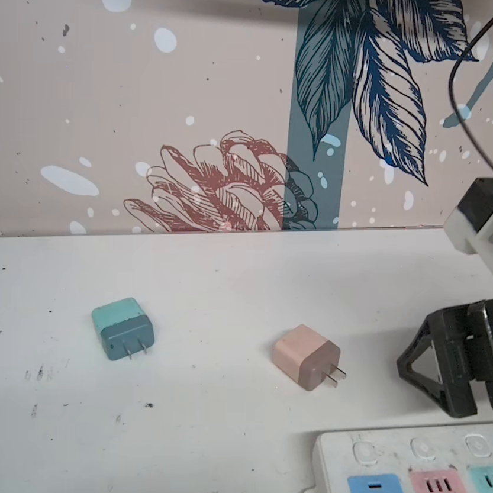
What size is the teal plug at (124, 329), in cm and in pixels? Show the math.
Physical span ≈ 4.6 cm
Edge pixels: (115, 302), (132, 352)
Span in pixels = √((132 − 115)² + (352 − 302)²) = 53 px
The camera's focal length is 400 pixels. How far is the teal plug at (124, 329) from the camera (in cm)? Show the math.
Distance from the camera = focal length × physical span ÷ span in pixels = 400 × 4.6 ÷ 53 = 34.7 cm
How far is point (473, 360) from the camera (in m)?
0.265
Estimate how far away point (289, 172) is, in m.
0.562
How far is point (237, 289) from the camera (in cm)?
44.5
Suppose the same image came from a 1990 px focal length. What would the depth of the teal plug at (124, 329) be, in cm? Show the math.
Distance from the camera = focal length × physical span ÷ span in pixels = 1990 × 4.6 ÷ 53 = 172.7 cm
